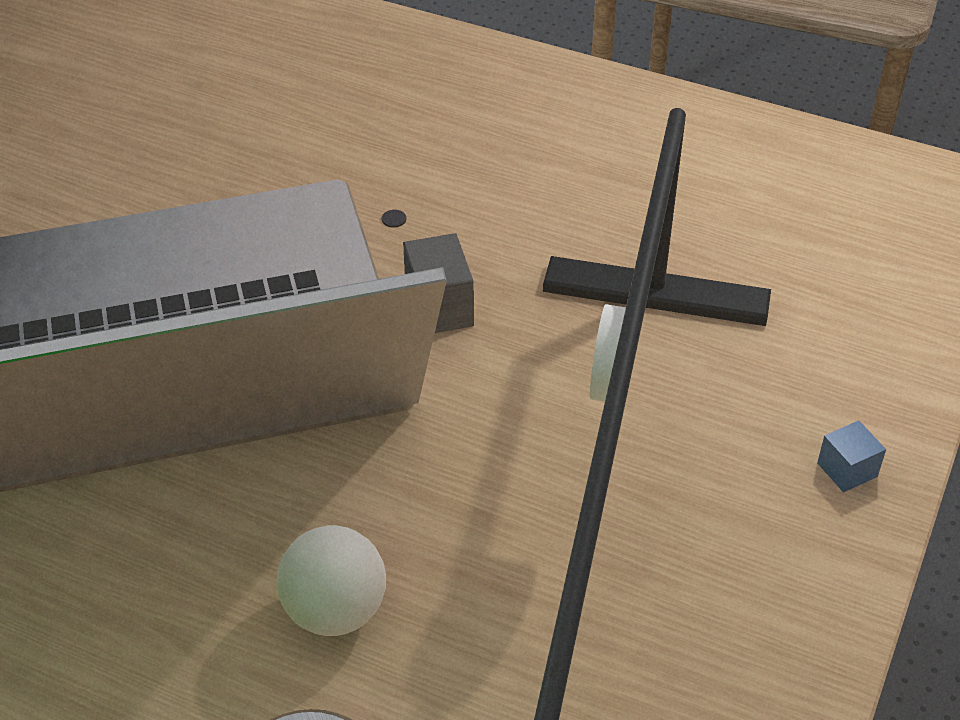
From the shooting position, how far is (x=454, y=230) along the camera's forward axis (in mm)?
1107

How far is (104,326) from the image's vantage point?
1.02 m

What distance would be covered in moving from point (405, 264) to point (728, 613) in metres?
0.34

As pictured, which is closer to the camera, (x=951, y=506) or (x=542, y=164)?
(x=542, y=164)

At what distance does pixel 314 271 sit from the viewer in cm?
105.7

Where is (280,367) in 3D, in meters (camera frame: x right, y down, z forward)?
(-0.114, 0.004, 0.843)

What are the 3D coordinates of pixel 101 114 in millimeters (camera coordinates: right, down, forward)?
(-310, -201, 1205)

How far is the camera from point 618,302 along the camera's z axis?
104.9 centimetres

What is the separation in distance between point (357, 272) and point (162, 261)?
143 mm

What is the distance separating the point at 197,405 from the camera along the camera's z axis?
0.87 m

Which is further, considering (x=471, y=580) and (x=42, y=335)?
(x=42, y=335)

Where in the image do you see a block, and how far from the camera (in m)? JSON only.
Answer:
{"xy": [456, 274], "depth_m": 1.007}

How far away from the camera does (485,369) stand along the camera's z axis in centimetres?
100.9

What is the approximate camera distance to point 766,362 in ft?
3.32

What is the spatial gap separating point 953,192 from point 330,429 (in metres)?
0.52

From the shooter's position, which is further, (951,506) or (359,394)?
(951,506)

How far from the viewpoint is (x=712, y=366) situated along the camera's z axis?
3.315ft

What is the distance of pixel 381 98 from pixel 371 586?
1.706ft

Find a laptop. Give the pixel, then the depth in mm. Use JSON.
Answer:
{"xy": [205, 354], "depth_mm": 793}
